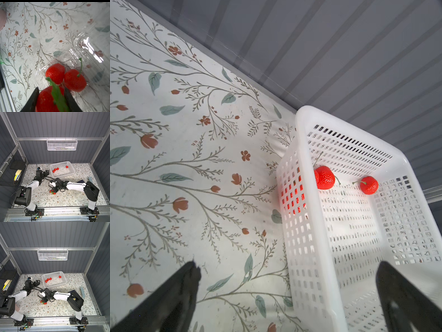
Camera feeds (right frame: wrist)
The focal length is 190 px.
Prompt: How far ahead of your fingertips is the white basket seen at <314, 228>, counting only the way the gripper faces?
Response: Approximately 6.5 cm

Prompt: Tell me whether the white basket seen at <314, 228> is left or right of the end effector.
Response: Right

